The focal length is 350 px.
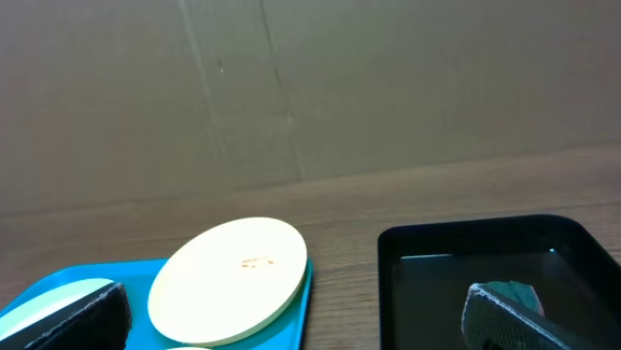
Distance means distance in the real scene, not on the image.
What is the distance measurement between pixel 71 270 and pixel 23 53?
18.70 inches

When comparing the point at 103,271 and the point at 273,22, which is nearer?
the point at 103,271

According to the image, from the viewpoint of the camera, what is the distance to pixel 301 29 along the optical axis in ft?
1.852

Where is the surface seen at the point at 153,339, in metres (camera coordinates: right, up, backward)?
(-0.165, -0.173, -0.358)

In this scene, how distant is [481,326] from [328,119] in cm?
54.3

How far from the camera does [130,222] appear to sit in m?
0.654

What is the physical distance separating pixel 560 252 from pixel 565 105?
303 millimetres

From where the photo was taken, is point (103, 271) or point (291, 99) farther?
point (291, 99)

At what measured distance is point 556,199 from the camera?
447 mm

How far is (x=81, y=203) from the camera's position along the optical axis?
2.604ft

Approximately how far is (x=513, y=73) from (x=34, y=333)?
2.052 feet

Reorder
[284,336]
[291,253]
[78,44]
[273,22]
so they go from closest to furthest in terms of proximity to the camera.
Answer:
[284,336] < [291,253] < [273,22] < [78,44]

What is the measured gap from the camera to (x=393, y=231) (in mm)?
384

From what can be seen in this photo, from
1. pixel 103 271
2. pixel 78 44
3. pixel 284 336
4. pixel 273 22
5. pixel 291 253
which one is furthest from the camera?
pixel 78 44

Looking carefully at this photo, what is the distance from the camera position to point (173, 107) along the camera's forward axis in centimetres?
65.7

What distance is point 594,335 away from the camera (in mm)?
273

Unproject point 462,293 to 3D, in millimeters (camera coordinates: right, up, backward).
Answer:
(142, -111, -333)

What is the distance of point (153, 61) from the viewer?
627 mm

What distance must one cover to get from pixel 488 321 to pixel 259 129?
587mm

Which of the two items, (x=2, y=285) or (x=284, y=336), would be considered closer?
(x=284, y=336)

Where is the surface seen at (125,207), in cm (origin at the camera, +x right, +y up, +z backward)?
(-39.9, -7.0, -73.3)

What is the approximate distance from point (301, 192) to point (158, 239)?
0.253 metres

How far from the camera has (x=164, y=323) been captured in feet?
1.150
